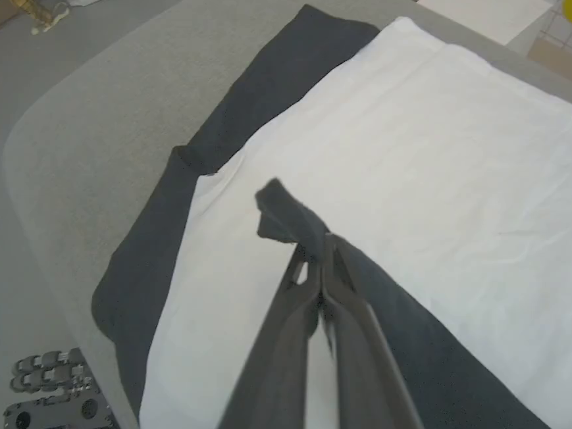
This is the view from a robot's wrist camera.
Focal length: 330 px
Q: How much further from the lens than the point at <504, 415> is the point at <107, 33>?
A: 1051 mm.
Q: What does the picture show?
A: A gripper is holding part of a white and dark grey cloth, which looks like a garment, spread on a grey surface.
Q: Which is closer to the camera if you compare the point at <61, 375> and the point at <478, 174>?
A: The point at <478, 174>.
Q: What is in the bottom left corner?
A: It is a metal chain-like part with a dark plate that has round holes in it.
